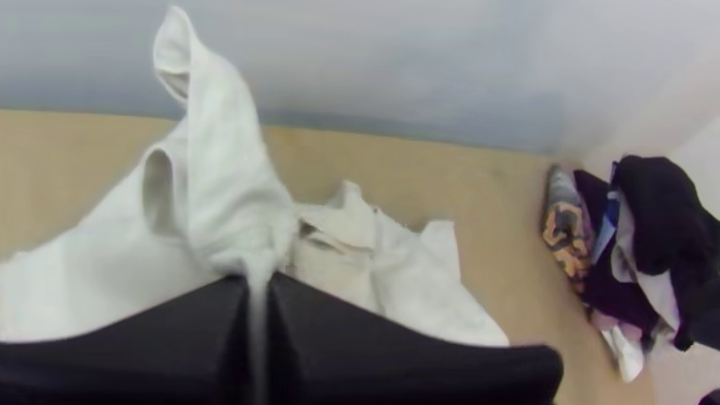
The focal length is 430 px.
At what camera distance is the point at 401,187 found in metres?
0.45

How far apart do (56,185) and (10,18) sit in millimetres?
136

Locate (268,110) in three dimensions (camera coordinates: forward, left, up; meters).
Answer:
(0.426, 0.092, 0.095)

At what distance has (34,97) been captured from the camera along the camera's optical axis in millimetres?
285

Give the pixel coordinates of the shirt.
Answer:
[231,165]

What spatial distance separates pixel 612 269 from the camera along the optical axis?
0.47 metres

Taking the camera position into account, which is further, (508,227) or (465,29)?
(508,227)

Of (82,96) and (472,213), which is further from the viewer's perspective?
(472,213)

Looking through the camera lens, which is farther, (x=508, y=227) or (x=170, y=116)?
(x=508, y=227)

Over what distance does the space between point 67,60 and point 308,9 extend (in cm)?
20.6

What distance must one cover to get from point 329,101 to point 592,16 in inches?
14.67

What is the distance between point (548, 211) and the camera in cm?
55.0

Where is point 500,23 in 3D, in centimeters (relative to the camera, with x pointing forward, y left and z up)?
(42.9, -16.4, 18.9)

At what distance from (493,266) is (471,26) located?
25.8 cm

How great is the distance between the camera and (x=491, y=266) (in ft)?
1.54

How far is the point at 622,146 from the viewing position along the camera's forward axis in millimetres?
1035

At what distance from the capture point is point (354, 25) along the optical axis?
36.7cm

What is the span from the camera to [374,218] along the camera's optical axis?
1.178 ft
